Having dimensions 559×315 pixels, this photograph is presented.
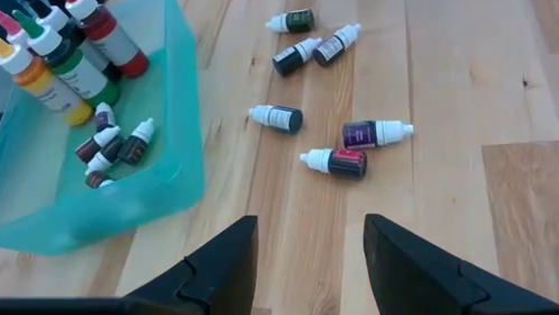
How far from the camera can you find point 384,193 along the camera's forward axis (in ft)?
0.801

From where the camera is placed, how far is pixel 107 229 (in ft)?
0.962

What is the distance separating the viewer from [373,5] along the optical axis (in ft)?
1.156

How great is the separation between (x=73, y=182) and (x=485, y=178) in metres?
0.366

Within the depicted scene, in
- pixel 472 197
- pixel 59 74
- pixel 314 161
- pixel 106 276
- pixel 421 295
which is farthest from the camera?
pixel 59 74

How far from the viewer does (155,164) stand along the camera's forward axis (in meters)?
0.243

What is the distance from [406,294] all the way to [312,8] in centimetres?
35.8

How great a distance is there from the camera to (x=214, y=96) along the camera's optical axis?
0.360 m

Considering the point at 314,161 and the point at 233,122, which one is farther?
the point at 233,122

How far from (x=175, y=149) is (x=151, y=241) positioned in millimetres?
84

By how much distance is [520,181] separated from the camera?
21.9 centimetres

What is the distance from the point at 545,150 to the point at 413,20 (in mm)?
160

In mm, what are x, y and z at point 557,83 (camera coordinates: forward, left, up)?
(245, -189, 50)

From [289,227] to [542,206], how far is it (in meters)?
0.155

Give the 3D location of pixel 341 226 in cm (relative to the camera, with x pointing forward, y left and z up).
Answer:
(24.2, -4.2, -4.6)

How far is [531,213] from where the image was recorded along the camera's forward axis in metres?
0.207

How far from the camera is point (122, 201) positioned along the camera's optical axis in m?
0.264

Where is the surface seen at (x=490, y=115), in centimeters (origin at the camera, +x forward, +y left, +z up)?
(24.9, -14.6, 2.9)

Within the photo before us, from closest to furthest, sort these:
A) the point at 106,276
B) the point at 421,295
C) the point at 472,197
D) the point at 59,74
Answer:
the point at 421,295 < the point at 472,197 < the point at 106,276 < the point at 59,74

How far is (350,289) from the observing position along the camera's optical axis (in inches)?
8.57

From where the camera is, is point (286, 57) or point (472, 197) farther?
point (286, 57)

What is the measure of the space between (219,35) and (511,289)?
15.88 inches

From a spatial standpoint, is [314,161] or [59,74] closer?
[314,161]
